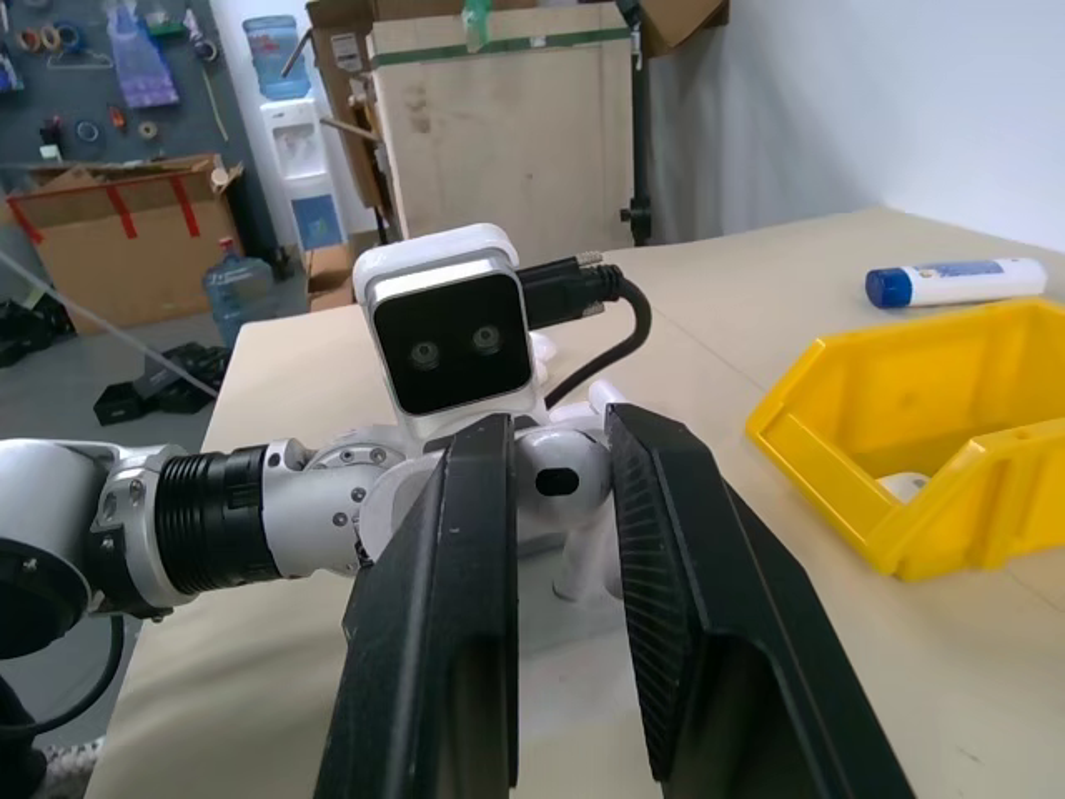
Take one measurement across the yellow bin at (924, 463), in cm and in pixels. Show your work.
Real span: about 12.3 cm
Edge pixels: (896, 325), (946, 571)
Span in the image = sqrt((946 - 896)^2 + (571 - 325)^2) = 251 px
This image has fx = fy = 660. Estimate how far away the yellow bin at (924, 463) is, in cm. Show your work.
Distance from the camera = focal length * real span / span in the image = 660 * 12.3 / 251 = 32.3 cm
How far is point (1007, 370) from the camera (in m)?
0.354
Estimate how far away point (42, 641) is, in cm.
21.8
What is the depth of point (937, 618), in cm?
26.6
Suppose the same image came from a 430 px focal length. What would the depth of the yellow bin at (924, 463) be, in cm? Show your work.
Distance from the camera = focal length * real span / span in the image = 430 * 12.3 / 251 = 21.1 cm
